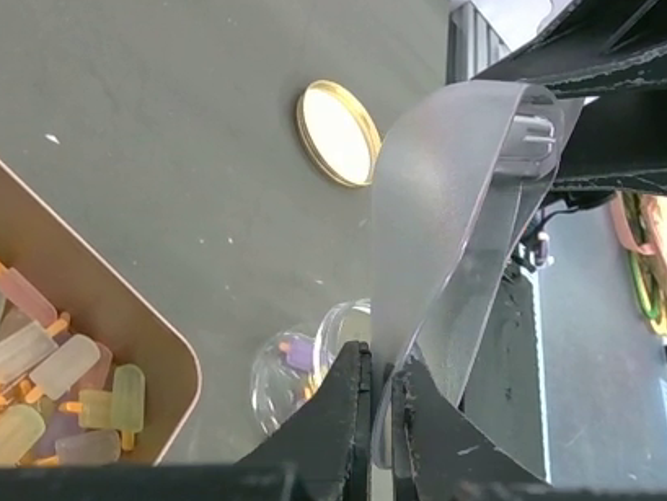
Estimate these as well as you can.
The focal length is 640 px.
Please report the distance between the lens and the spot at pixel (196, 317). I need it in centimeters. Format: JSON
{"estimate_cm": 33.8}

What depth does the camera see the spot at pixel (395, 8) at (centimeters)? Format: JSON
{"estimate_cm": 65.4}

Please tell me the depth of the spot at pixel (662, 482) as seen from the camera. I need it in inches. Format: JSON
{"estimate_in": 1.2}

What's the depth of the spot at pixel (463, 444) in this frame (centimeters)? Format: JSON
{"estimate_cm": 8.4}

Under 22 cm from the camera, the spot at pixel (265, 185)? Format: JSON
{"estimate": false}

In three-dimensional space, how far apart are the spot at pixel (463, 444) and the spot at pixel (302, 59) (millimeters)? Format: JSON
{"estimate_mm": 449}

